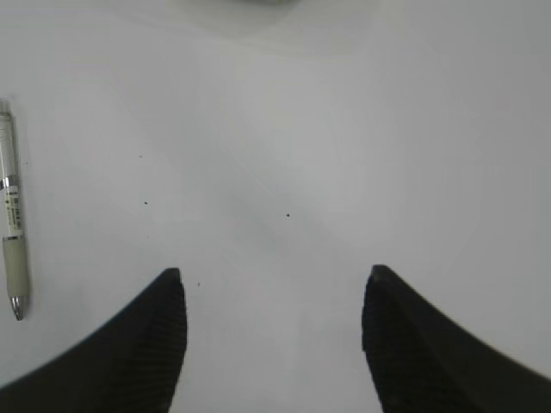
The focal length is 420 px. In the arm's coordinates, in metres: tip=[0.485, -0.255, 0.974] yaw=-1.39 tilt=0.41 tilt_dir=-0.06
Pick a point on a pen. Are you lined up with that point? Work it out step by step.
Pen: at (11, 233)
Spot straight below the gripper: (241, 217)
Gap right in the picture ≈ -0.152 m
Gap up in the picture ≈ -0.008 m
Picture right, in the arm's axes = (cos(yaw), sin(yaw)) = (cos(-1.39), sin(-1.39)) = (0.180, -0.984)
Picture up, in the arm's axes = (-sin(yaw), cos(yaw)) = (0.984, 0.180)
Move = gap right × picture right + gap up × picture up = -0.152 × (0.180, -0.984) + (-0.008) × (0.984, 0.180) = (-0.035, 0.148) m
New position = tip + move = (0.485, -0.255) + (-0.035, 0.148) = (0.450, -0.107) m
Distance to move = √((-0.035)² + 0.148²) = 0.152 m
Lined up (within 0.02 m)? 0.152 ≥ 0.02, so no
